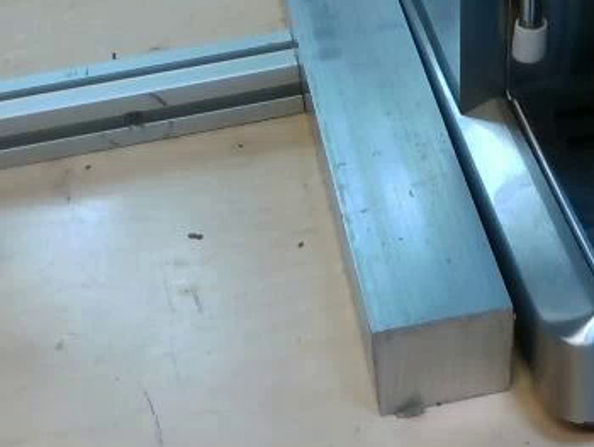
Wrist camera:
For this image, is pixel (223, 344) less than 30cm away from the camera? Return a boolean.
false
camera to pixel (168, 22) distance pls
Roughly is fine.
approx. 58cm
Report the point-to-point distance between pixel (223, 344) and pixel (140, 155). Roughly is fine.
approx. 13cm
Checking: how far is pixel (257, 206) from my camera right now? Roughly is fine.
approx. 48cm
Tell me the distance from the viewpoint to pixel (140, 155). Roughly is fine.
approx. 51cm
